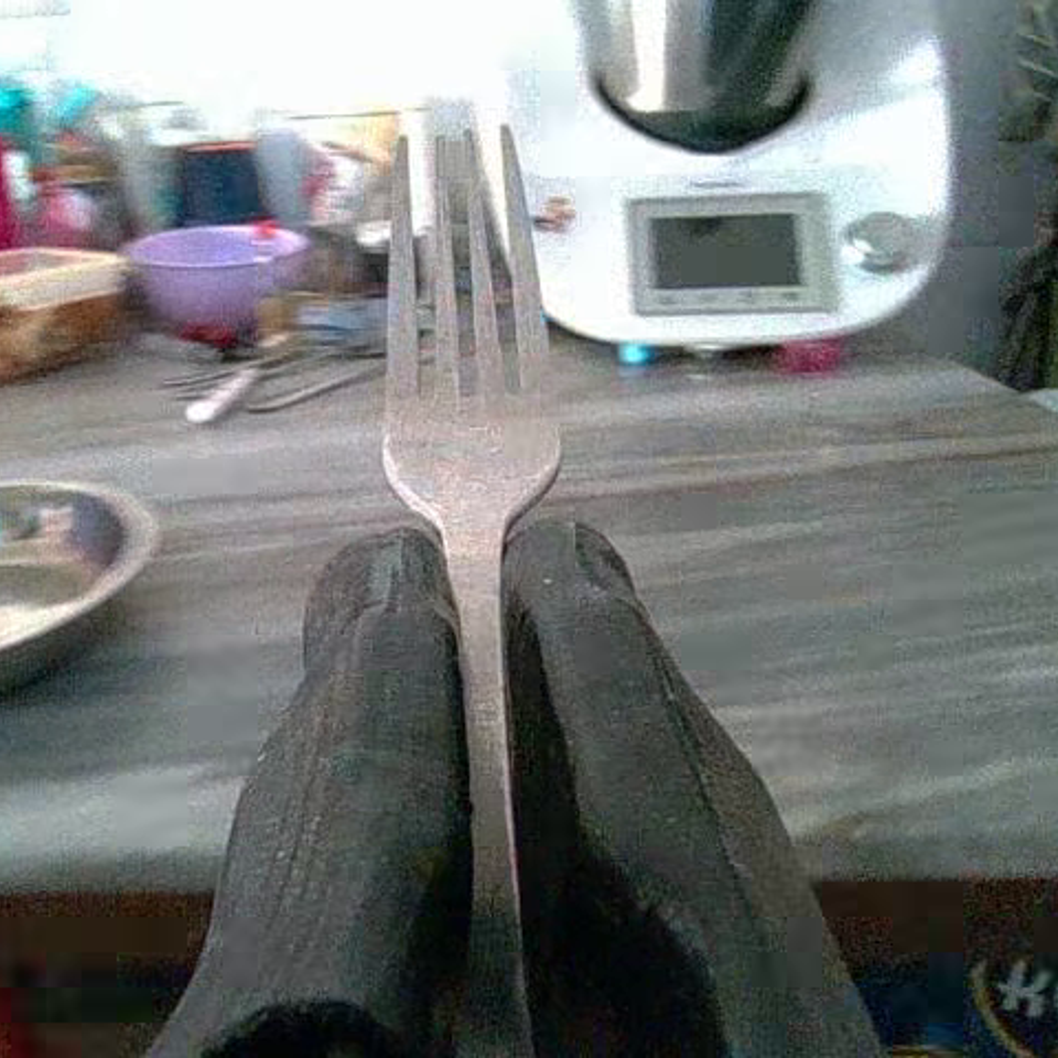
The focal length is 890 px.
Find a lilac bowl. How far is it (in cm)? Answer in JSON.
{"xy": [225, 270], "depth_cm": 65.2}
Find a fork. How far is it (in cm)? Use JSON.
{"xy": [470, 457], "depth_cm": 11.3}
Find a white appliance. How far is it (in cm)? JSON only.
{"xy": [807, 230], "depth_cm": 55.7}
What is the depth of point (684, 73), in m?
0.576
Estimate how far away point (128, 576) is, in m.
0.286
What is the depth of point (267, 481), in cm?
42.8
